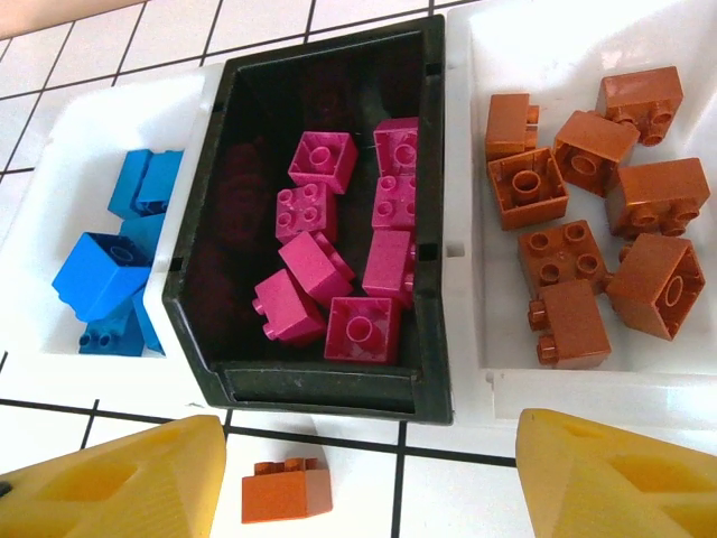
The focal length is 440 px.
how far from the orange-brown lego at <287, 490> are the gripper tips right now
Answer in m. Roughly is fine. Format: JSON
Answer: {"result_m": 0.12}
